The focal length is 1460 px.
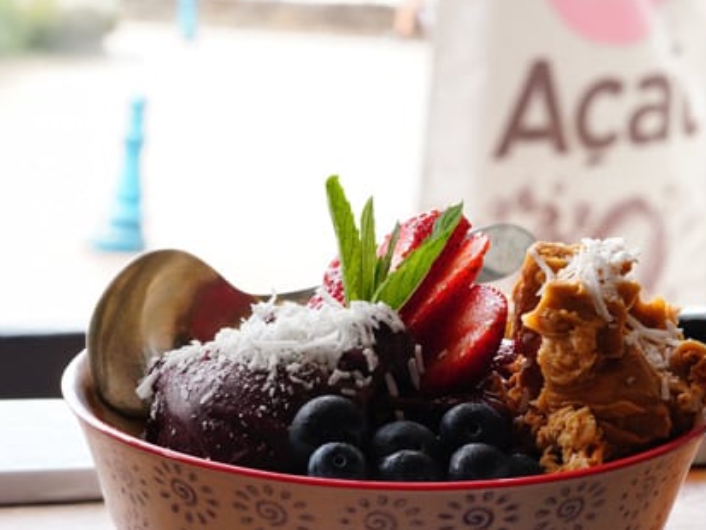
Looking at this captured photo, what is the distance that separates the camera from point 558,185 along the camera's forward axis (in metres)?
1.41

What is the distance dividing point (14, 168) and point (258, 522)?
4.91 m

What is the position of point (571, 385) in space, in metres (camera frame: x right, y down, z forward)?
(0.07, 0.04, 0.43)

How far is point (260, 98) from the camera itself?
16.7 feet

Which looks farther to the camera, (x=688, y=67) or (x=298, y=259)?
(x=298, y=259)

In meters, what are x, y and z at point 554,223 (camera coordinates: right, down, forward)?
(0.20, -0.04, 1.43)

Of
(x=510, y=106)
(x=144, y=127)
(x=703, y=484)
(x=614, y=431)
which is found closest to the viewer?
(x=614, y=431)

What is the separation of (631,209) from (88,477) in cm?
87

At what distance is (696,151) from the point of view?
144 centimetres

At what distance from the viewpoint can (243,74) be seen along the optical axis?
5048 mm

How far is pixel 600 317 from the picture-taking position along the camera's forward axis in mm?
431

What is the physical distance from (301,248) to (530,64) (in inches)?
167

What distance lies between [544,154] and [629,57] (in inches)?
4.8

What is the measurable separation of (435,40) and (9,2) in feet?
9.40

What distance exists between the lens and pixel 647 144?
4.65 feet

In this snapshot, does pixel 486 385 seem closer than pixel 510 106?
Yes

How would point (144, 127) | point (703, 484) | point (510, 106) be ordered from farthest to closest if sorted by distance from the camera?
point (144, 127)
point (510, 106)
point (703, 484)

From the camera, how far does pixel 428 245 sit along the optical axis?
1.55 ft

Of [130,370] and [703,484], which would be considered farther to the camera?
[703,484]

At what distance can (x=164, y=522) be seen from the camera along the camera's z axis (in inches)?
16.9

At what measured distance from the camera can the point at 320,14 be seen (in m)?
4.60

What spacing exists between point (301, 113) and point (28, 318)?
431 cm

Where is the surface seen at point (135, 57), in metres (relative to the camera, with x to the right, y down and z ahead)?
(-0.73, -0.70, 4.95)
